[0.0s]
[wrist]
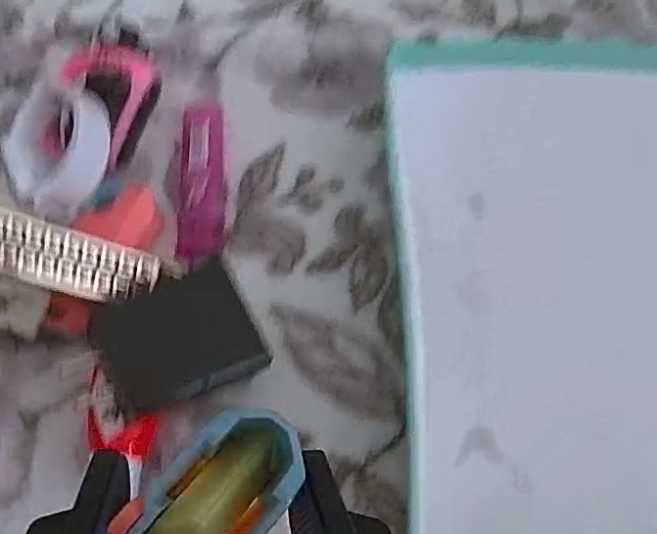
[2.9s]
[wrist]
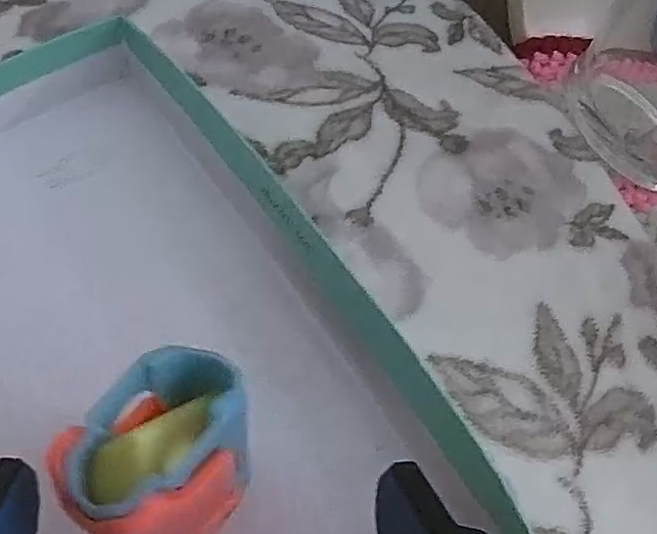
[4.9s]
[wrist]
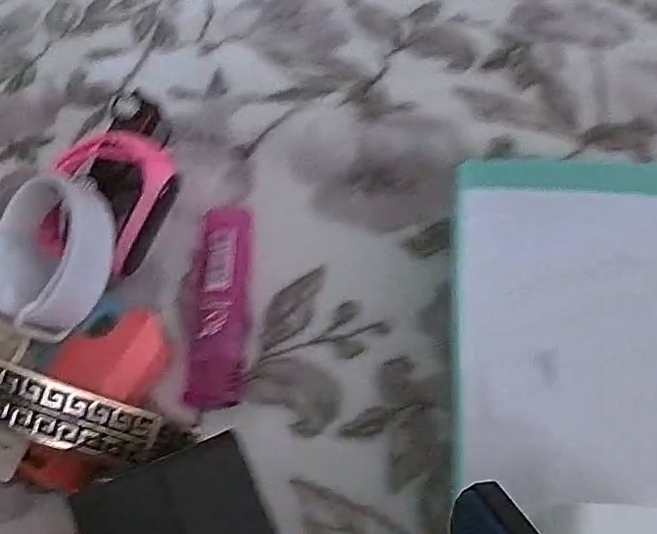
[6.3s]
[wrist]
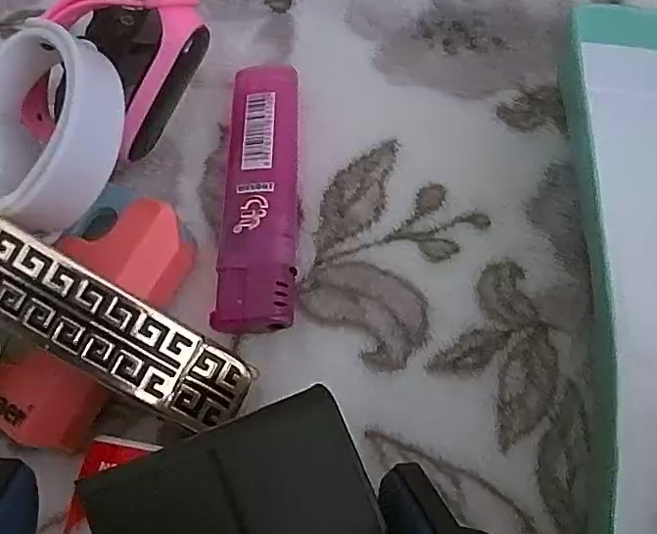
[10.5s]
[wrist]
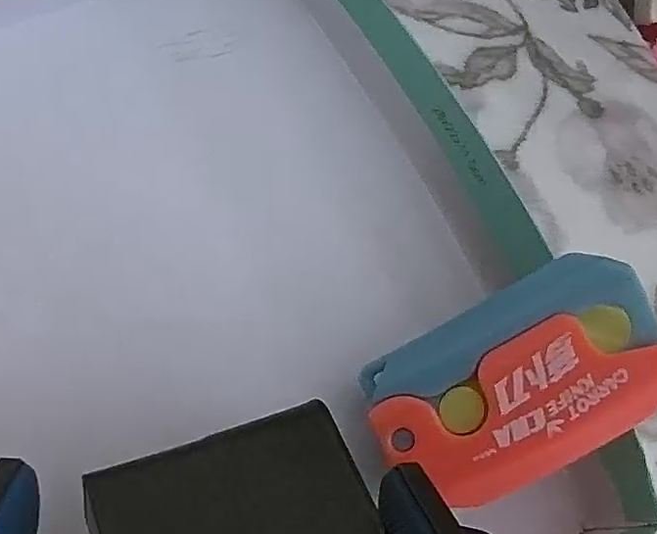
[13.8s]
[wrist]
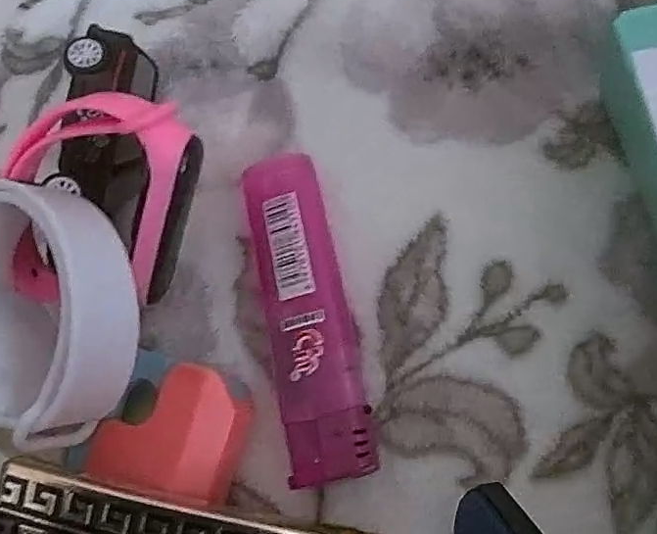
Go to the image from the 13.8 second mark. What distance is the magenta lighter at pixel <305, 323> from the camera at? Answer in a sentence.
Its depth is about 0.133 m.

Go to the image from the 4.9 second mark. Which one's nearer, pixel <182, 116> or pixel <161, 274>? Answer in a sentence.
Pixel <161, 274> is closer to the camera.

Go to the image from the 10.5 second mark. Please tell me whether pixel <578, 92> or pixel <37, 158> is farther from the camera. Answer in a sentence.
Pixel <578, 92> sits farther back.

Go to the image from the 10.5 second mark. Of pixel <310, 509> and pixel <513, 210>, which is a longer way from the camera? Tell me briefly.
Pixel <513, 210>.

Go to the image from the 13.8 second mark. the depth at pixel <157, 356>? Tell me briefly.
Maybe 0.133 m.

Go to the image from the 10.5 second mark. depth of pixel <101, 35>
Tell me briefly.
Roughly 0.179 m from the viewpoint.

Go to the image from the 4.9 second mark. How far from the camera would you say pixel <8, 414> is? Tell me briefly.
0.151 m or so.

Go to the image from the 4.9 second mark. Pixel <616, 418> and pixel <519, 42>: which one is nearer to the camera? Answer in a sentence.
That would be pixel <616, 418>.

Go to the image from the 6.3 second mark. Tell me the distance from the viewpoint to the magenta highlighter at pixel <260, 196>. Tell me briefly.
0.152 m, roughly.

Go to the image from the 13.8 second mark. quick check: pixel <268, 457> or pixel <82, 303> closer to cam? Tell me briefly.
Looks like pixel <82, 303>.

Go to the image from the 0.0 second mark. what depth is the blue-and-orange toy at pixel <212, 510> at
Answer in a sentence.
That's 0.091 m.

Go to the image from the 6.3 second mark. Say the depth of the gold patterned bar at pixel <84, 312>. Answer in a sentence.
It's about 0.120 m away.

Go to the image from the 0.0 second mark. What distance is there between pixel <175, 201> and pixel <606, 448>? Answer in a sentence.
That's roughly 0.203 m.

